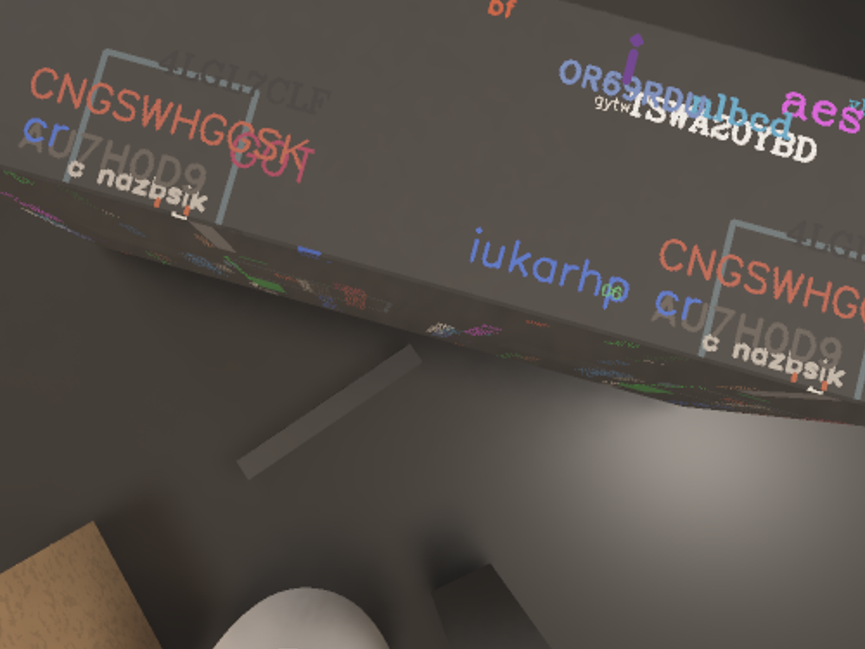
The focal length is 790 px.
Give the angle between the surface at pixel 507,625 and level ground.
90°.
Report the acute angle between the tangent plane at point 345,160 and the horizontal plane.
0°.
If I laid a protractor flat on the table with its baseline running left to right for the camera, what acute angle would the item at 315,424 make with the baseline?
34°.
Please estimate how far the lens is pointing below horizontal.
83°.
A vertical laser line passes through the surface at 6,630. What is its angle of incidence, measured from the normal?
90°.
